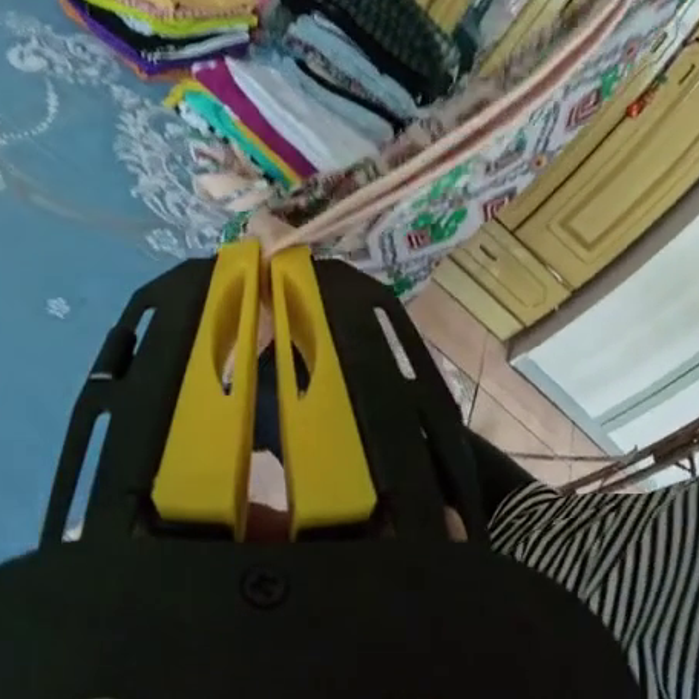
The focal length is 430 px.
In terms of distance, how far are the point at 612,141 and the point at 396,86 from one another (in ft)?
3.450

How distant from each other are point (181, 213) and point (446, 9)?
150.7cm

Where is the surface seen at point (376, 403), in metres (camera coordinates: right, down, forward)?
(0.005, 0.010, 0.083)

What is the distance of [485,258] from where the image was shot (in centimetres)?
214.0

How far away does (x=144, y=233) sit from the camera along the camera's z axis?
2.143 feet

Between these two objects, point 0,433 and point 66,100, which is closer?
point 0,433

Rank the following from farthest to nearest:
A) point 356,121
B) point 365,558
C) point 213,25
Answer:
point 356,121 → point 213,25 → point 365,558

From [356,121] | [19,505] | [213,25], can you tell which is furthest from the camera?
[356,121]

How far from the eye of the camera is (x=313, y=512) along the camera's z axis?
6.8 cm

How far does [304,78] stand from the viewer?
113.1 centimetres

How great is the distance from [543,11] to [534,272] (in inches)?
47.63

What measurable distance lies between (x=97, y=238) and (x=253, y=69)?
2.033 feet

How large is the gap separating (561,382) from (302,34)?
221.8cm

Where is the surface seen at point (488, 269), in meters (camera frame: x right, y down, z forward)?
(0.730, -0.393, 2.176)

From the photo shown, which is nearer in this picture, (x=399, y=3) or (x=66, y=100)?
(x=66, y=100)

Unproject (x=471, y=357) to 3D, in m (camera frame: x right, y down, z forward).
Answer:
(0.641, 0.057, 2.254)

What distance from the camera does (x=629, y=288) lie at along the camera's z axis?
1.848 metres

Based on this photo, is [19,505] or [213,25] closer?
[19,505]

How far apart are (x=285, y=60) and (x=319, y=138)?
1.772 ft

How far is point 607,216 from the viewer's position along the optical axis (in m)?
1.714

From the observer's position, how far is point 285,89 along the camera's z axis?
96.0 cm

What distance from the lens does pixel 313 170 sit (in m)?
0.839

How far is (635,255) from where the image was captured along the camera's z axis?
5.732ft
